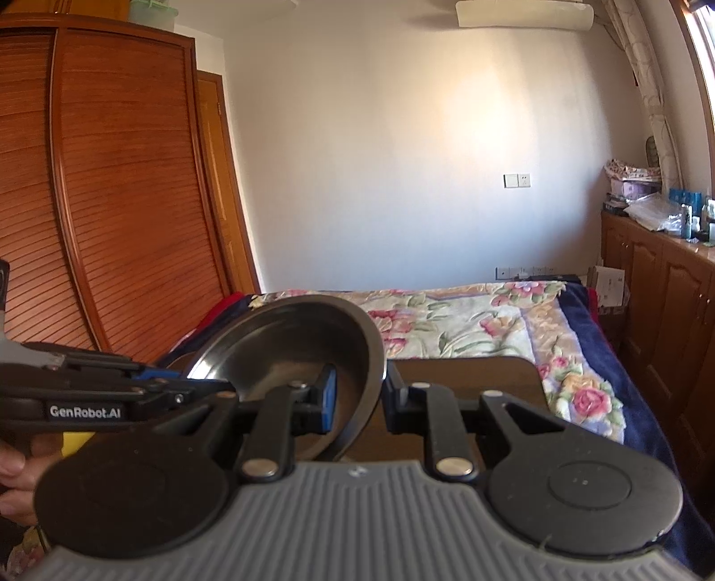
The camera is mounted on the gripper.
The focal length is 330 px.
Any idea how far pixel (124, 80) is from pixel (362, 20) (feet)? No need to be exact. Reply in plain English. roughly 5 feet
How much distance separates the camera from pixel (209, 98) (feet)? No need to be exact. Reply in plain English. Looks like 6 feet.
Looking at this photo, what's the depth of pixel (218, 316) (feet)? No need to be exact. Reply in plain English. Somewhere near 4 feet.
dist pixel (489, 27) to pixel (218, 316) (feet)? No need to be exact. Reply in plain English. It comes to 7 feet.
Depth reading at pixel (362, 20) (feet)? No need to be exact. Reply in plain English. Somewhere near 5 feet.
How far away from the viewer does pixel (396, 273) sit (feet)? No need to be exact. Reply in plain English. Roughly 7 feet from the viewpoint.
